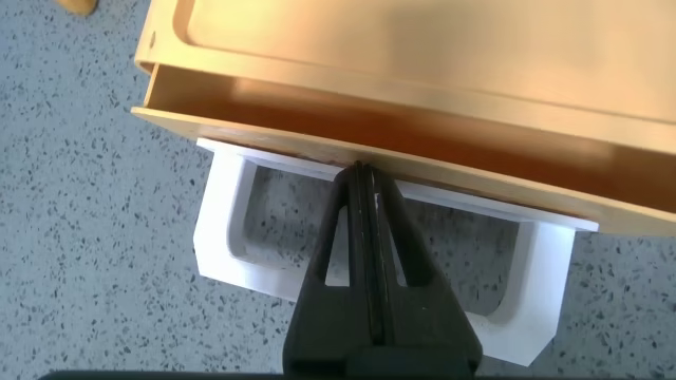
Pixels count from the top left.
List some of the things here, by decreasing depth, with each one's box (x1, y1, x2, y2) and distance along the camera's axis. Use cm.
1. white plastic frame: [194, 138, 598, 366], 12.7 cm
2. wooden drawer box: [132, 0, 676, 235], 12.7 cm

